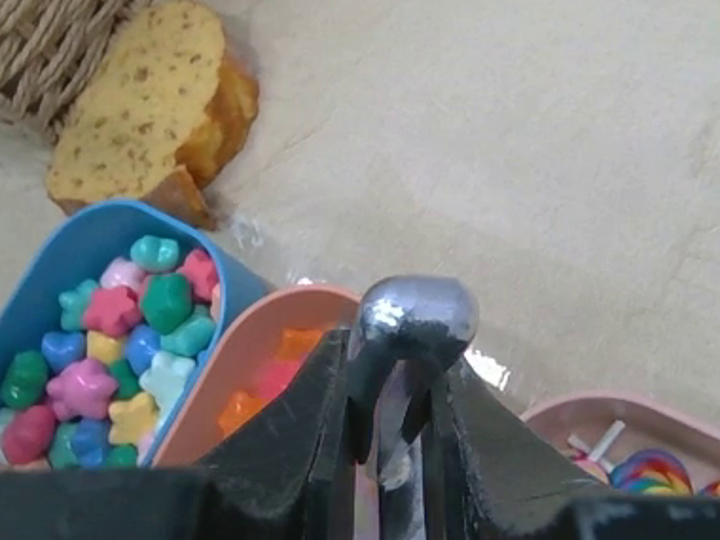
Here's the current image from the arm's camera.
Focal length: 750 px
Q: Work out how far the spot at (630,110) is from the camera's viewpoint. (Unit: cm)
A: 28.0 centimeters.
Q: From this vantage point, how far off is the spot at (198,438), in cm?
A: 26.6 centimeters.
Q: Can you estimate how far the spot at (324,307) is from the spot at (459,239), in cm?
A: 6.3 centimeters.
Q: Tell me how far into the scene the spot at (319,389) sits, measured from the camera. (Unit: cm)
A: 11.0 centimeters.
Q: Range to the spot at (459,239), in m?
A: 0.290 meters.
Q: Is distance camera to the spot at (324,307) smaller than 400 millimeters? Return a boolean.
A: True
